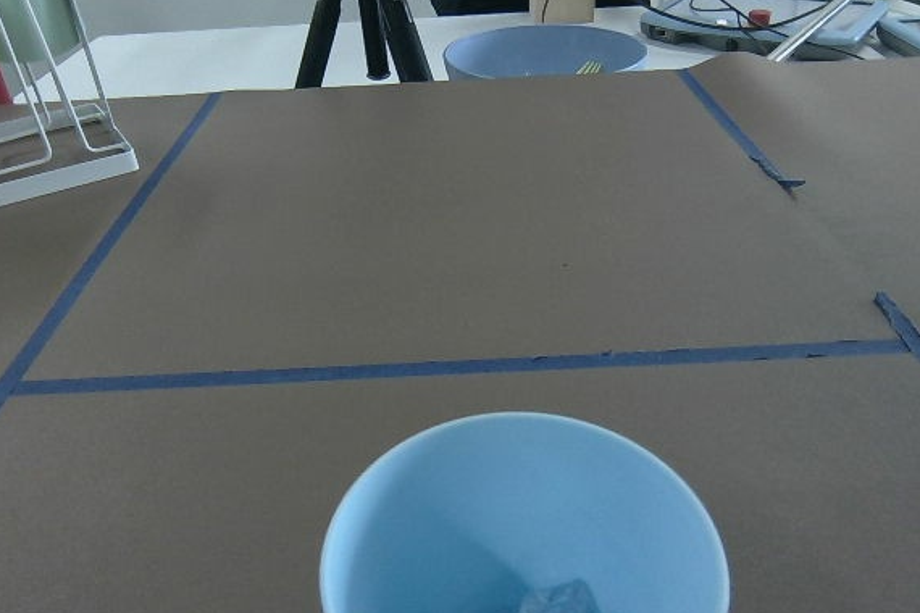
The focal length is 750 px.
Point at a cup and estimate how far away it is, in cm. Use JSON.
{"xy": [486, 508], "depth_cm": 18.5}
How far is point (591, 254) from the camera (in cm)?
40.5
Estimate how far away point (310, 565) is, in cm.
24.9
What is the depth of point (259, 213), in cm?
45.9
